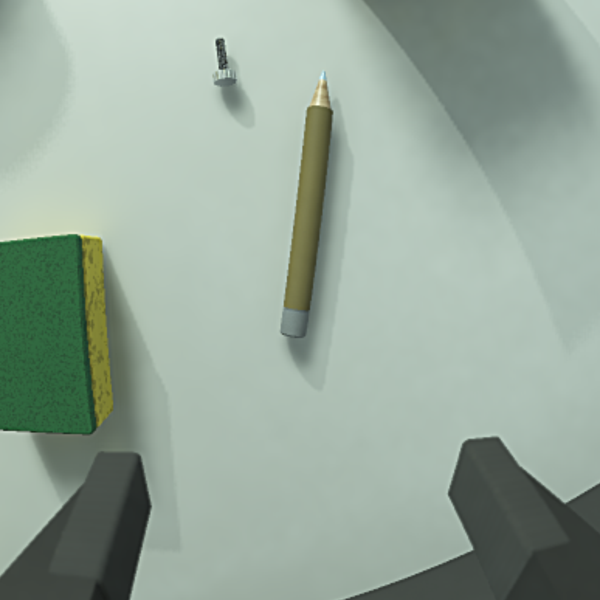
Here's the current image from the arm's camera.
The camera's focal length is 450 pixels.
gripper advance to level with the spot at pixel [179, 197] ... 16 cm
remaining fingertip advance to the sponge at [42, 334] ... 11 cm
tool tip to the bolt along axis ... 17 cm
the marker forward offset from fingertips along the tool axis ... 14 cm
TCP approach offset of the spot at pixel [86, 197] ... 16 cm
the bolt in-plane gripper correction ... 3 cm to the left / 11 cm up
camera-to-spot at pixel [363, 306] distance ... 23 cm
